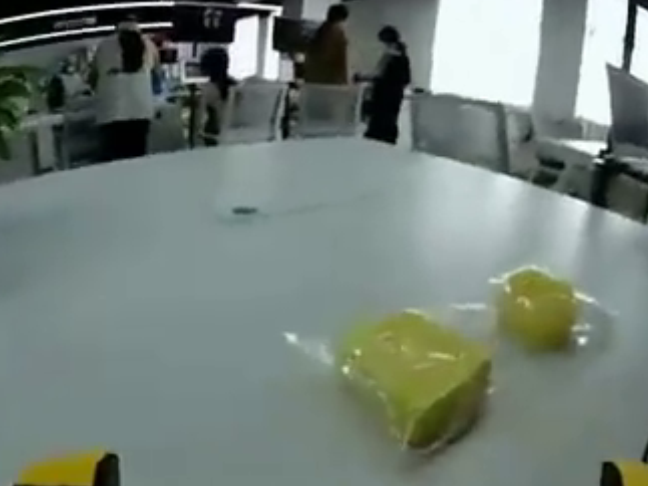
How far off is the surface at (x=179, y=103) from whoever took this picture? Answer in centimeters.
295.2cm

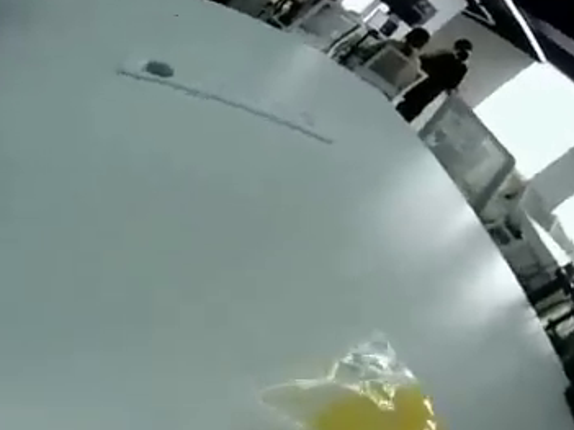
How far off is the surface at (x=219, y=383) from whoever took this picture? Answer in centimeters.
14.7cm

